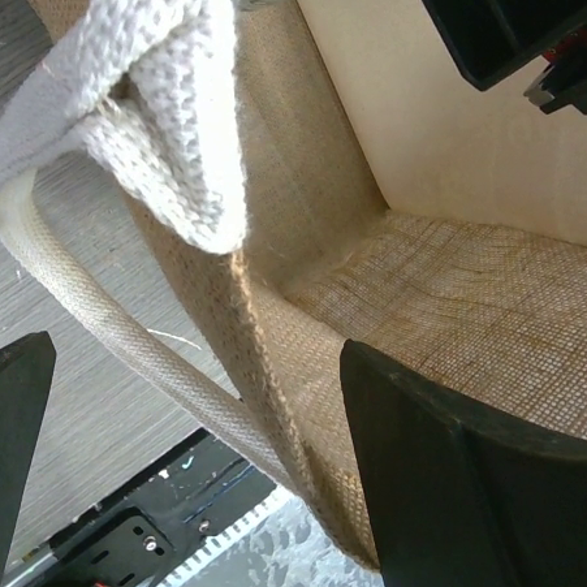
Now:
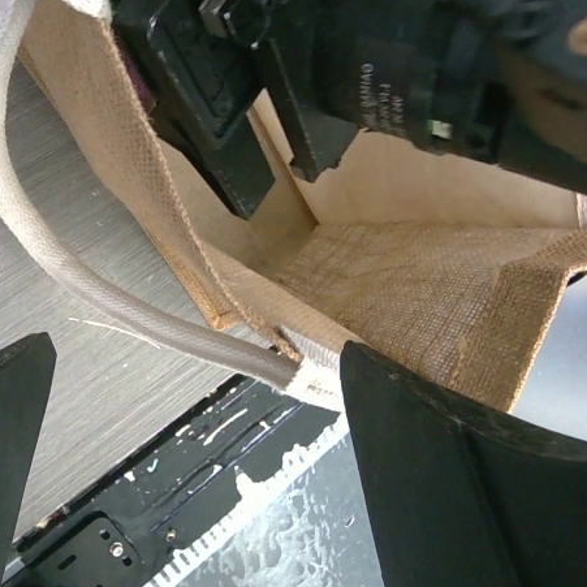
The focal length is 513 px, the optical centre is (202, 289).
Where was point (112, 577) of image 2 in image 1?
[144, 565]
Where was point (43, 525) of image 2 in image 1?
[75, 522]
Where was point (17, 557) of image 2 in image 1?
[49, 553]
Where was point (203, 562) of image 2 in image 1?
[234, 544]
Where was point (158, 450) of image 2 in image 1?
[193, 448]
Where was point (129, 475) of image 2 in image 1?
[163, 473]
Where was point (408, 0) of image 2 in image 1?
out of view
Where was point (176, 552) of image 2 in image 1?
[208, 538]
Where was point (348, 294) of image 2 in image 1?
[435, 331]
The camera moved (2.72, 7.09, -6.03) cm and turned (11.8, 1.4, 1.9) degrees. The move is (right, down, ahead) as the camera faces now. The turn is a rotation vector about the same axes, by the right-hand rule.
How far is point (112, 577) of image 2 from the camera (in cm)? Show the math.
Match in image 1: (144, 565)
Lens distortion: small
With the camera's turn undone = (144, 565) rotated by (-11.8, -1.4, -1.9) degrees = (134, 724)
Disparity in y = 724 - 577 = 147 px
Pixels from centre = 724 - 289 = 435 px
Depth = (focal length * move down - pixels from centre * move ahead) / disparity = (513 * 7.09 - 435 * (-6.03)) / 147 = (3637.17 - (-2623.05)) / 147 = 6260.22 / 147 = 42.6 cm
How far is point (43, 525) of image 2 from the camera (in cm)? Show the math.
Match in image 1: (75, 522)
Lens distortion: small
With the camera's turn undone = (75, 522) rotated by (-11.8, -1.4, -1.9) degrees = (55, 672)
Disparity in y = 672 - 525 = 147 px
Pixels from centre = 672 - 289 = 383 px
Depth = (focal length * move down - pixels from centre * move ahead) / disparity = (513 * 7.09 - 383 * (-6.03)) / 147 = (3637.17 - (-2309.49)) / 147 = 5946.66 / 147 = 40.5 cm
